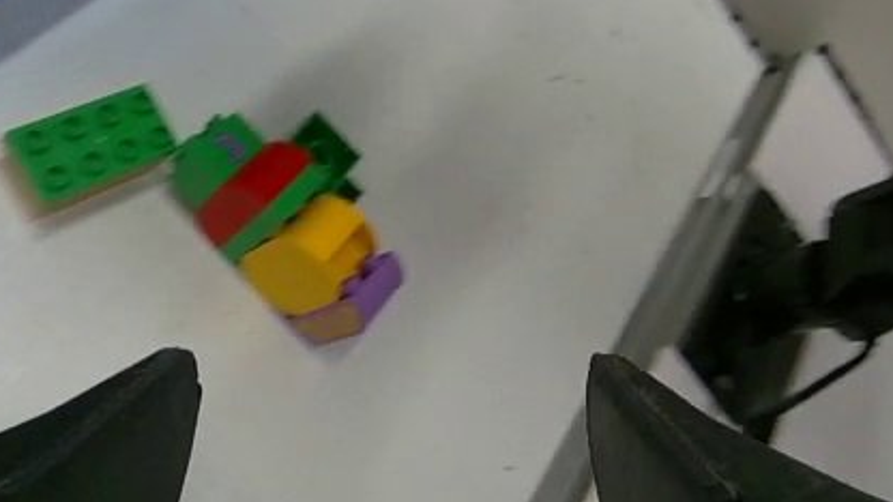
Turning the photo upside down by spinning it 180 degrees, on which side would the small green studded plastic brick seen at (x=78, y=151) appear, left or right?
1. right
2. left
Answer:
1. right
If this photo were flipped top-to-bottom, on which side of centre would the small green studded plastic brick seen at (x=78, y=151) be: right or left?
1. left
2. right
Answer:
1. left
